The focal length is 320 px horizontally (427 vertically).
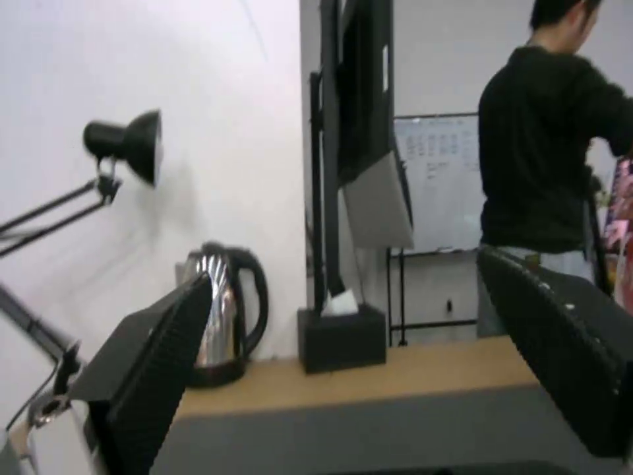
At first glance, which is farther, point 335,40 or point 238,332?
point 335,40

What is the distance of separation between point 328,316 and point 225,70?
1.710 ft

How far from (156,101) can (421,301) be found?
274.0cm

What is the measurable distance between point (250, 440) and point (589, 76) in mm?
1238

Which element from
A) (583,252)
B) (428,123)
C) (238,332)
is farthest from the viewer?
(428,123)

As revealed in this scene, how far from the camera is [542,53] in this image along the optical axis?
1.100 m

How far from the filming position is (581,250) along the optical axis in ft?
3.752

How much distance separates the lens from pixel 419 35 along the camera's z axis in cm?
281.8

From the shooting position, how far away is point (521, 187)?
1.186 m

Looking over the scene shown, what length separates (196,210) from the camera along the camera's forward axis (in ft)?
2.680

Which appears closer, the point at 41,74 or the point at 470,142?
the point at 41,74

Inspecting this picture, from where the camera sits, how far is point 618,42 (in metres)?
2.689

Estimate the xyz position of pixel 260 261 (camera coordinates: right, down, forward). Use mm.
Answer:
(-142, 36, 838)

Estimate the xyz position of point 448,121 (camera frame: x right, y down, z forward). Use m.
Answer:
(1.138, -0.789, 2.775)

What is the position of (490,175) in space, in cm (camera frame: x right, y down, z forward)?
(70.5, -20.7, 130.3)

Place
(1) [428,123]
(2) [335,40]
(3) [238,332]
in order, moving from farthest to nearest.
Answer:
(1) [428,123] → (2) [335,40] → (3) [238,332]

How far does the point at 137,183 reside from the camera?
80.1 cm

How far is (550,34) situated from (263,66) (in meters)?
1.018

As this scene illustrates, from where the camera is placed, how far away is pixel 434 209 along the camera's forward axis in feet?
9.242

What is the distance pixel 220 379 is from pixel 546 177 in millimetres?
1188

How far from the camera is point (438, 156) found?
9.138ft

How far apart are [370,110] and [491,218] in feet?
2.555

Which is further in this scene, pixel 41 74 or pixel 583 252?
pixel 583 252
